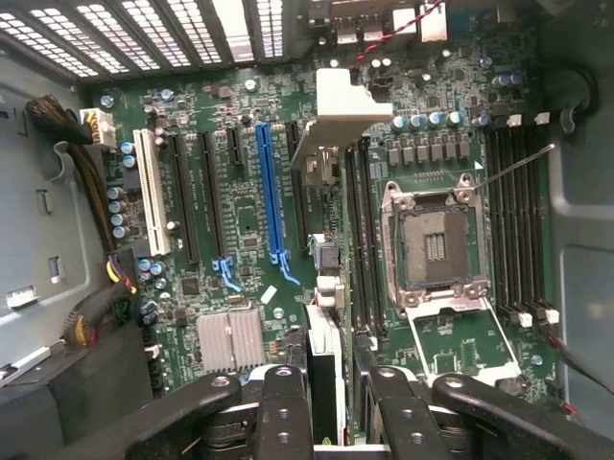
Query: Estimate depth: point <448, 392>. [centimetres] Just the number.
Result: 9.7
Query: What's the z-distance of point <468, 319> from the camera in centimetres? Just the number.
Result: 28.8
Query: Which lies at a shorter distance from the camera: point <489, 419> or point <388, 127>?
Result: point <489, 419>
